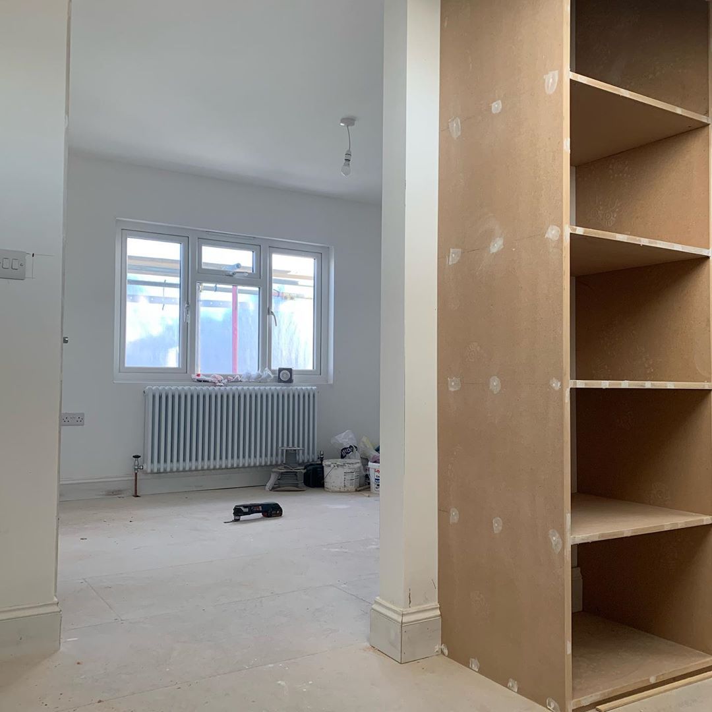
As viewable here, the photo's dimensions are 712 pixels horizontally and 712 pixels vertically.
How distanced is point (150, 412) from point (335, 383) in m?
1.70

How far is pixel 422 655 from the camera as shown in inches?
80.4

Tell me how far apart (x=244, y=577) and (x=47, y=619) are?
100 cm

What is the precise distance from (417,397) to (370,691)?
837 mm

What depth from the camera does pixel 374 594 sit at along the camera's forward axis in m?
2.73

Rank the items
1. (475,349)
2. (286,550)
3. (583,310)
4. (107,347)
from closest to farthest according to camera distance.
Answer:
(475,349) < (583,310) < (286,550) < (107,347)

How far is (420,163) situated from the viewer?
2.13 m

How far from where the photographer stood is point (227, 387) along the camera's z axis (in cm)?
543

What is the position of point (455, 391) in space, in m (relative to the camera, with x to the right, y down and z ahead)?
(0.30, 0.11, 2.07)

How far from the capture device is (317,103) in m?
4.02

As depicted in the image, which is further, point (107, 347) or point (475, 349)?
point (107, 347)

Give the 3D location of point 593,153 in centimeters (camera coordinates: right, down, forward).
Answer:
(81, -69, 231)

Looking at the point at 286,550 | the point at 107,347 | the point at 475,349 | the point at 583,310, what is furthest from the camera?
the point at 107,347

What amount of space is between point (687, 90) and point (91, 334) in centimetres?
420

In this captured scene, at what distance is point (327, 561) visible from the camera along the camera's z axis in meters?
3.25

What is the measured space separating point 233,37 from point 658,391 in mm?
2539

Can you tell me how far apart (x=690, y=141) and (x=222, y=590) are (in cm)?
238

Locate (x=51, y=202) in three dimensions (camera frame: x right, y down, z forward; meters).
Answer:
(-0.98, -0.49, 2.17)

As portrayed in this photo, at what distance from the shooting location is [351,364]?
6188 mm

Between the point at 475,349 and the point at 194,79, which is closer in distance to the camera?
the point at 475,349

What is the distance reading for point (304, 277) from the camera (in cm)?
613

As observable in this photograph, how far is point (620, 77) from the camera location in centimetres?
233

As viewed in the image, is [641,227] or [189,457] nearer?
[641,227]
